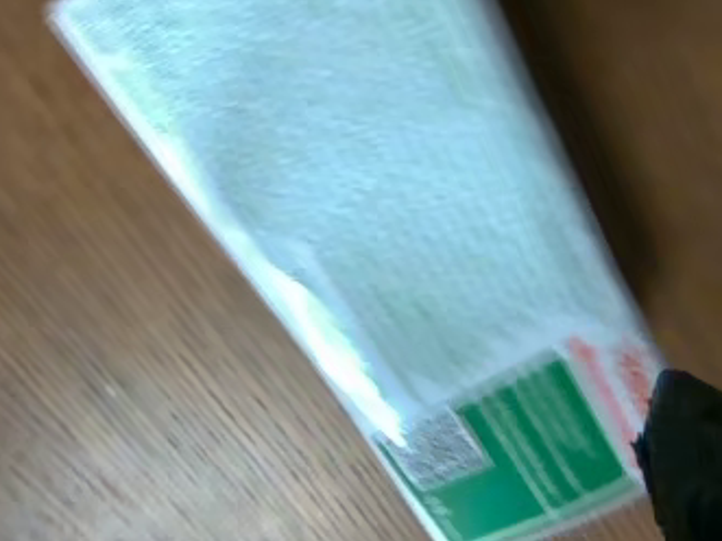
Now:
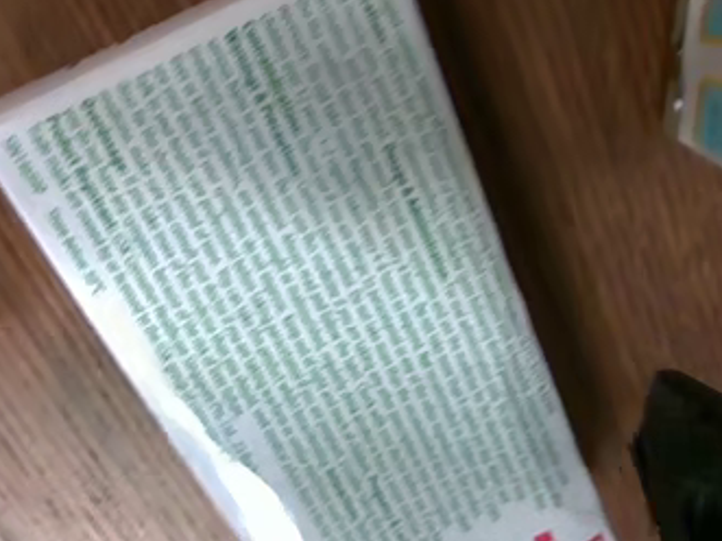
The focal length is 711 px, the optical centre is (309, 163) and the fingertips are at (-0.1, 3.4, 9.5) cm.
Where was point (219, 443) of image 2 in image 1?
[275, 264]
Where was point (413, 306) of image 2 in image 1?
[443, 136]
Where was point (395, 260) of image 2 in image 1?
[425, 95]
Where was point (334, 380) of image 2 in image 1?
[372, 206]
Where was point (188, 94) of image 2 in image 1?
out of view
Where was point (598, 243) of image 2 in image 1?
[632, 89]
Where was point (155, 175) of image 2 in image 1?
[207, 32]
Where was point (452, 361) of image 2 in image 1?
[481, 185]
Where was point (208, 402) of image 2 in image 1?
[262, 228]
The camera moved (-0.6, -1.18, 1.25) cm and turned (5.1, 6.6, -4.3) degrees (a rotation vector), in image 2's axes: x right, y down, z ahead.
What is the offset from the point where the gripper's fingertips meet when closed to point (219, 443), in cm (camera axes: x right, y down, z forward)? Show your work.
In image 1: (275, 264)
Lens distortion: small
With the camera's turn undone = (275, 264) rotated by (-5.1, -6.6, 4.3) degrees = (181, 325)
Disparity in y = 325 - 443 = -118 px
Pixels from centre = 325 - 163 = 162 px
Depth = (focal length * move down - pixels from centre * move ahead) / disparity = (711 * (-1.18) - 162 * 1.25) / (-118) = (-838.98 - 202.5) / (-118) = -1041.48 / (-118) = 8.8 cm
Right of the camera = (x - centre x) * depth / focal length = (219 - 309) * 8.8 / 711 = -1.1 cm
Down from the camera = (y - centre y) * depth / focal length = (443 - 163) * 8.8 / 711 = 3.5 cm
Offset = (right, down, depth) - fingertips = (-1.1, 3.5, 8.8) - (-0.1, 3.4, 9.5) = (-1.0, 0.1, -0.7) cm
Would the fingertips close on that exact spot? yes
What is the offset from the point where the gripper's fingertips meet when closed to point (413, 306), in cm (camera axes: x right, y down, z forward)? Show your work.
In image 1: (443, 136)
Lens distortion: small
With the camera's turn undone = (443, 136) rotated by (-5.1, -6.6, 4.3) degrees = (359, 206)
Disparity in y = 206 - 306 = -100 px
Pixels from centre = 206 - 163 = 43 px
Depth = (focal length * move down - pixels from centre * move ahead) / disparity = (711 * (-1.18) - 43 * 1.25) / (-100) = (-838.98 - 53.75) / (-100) = -892.73 / (-100) = 8.9 cm
Right of the camera = (x - centre x) * depth / focal length = (413 - 309) * 8.9 / 711 = 1.3 cm
Down from the camera = (y - centre y) * depth / focal length = (306 - 163) * 8.9 / 711 = 1.8 cm
Offset = (right, down, depth) - fingertips = (1.3, 1.8, 8.9) - (-0.1, 3.4, 9.5) = (1.4, -1.6, -0.6) cm
Would the fingertips close on that exact spot? maybe
